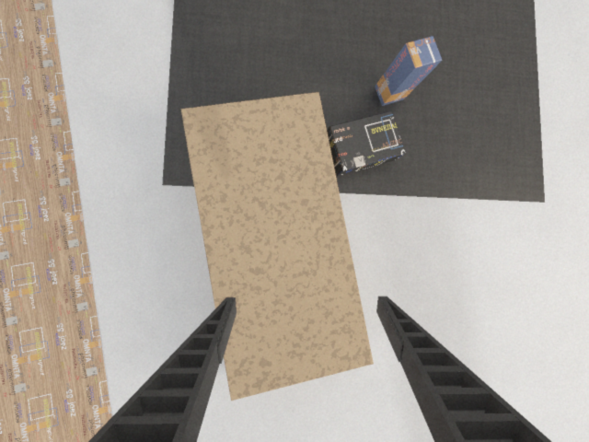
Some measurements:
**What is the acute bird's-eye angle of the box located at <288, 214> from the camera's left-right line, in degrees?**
79 degrees

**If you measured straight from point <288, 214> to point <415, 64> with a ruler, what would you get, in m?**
0.141 metres

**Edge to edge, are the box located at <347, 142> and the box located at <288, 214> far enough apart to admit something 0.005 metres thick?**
yes

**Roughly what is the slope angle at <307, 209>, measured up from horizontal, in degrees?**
0 degrees

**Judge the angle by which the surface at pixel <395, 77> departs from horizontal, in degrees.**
90 degrees

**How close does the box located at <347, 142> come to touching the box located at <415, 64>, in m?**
0.014 metres

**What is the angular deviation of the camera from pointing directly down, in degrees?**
8 degrees

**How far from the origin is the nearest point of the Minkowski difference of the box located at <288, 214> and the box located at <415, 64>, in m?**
0.068 metres

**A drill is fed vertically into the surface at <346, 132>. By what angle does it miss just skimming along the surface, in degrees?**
90 degrees

